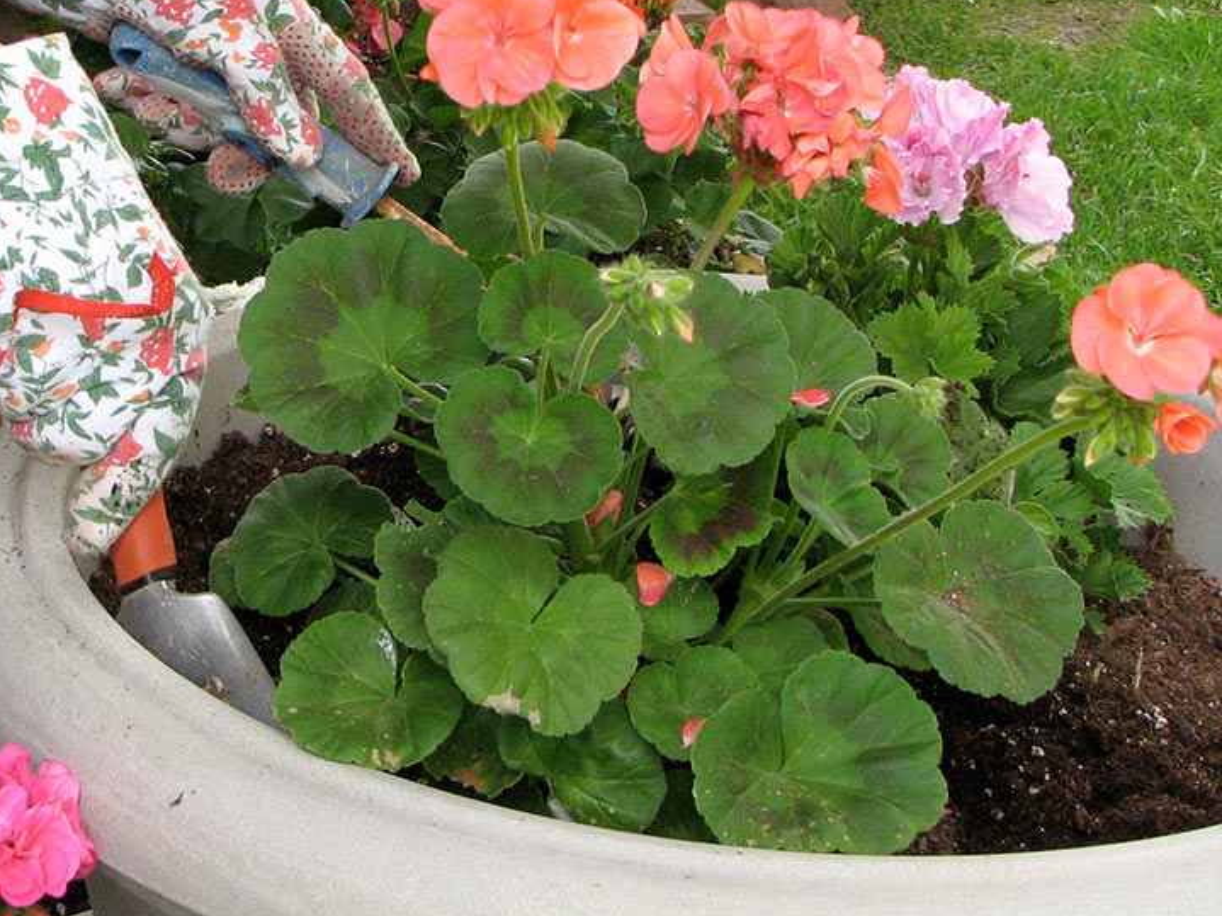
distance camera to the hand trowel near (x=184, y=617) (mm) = 1041
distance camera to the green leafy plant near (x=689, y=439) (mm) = 959
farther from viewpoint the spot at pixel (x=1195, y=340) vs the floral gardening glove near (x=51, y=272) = floral gardening glove near (x=51, y=272)
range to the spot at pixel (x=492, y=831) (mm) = 880
